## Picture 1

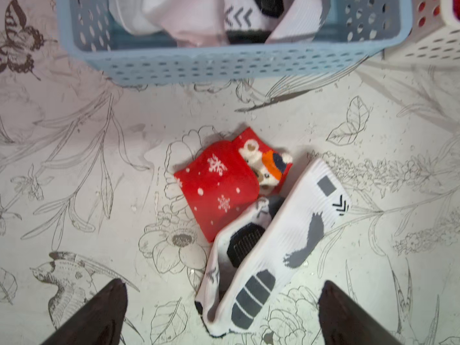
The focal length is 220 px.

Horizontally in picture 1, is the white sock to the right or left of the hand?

Right

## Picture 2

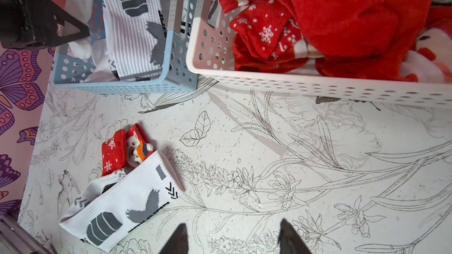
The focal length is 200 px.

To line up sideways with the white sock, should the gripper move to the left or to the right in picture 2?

Left

